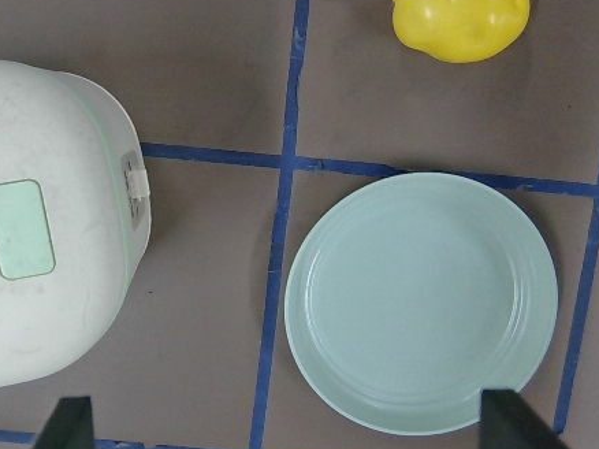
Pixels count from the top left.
(1) Are the gripper fingertips closer than 30 cm to the green button?
[a] No
[b] Yes
Solution: [b] Yes
